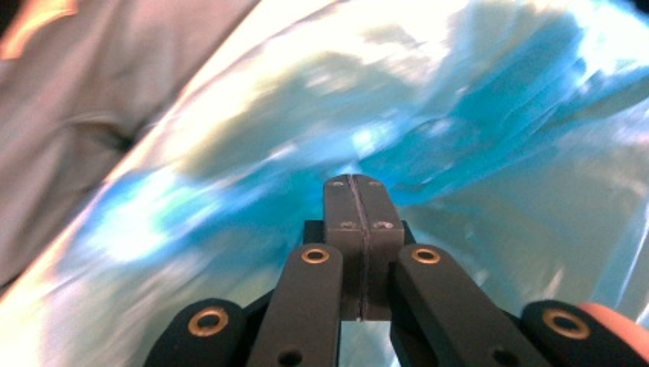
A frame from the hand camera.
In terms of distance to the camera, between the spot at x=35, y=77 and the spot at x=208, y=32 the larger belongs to the spot at x=208, y=32.
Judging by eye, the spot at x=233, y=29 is 13.8 inches from the camera.
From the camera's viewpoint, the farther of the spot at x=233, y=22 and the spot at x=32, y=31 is the spot at x=233, y=22.
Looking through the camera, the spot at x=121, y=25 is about 12.1 inches away.
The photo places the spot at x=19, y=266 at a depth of 11.6 inches.
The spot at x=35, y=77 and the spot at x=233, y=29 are 7.1 inches apart.
